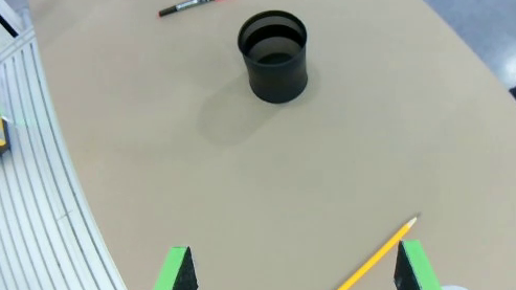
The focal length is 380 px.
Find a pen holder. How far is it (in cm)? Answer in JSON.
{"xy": [273, 36], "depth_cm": 49.1}
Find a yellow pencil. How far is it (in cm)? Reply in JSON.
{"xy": [387, 246], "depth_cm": 43.9}
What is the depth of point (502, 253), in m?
0.428
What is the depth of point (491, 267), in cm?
42.4
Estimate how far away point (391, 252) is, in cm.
44.1
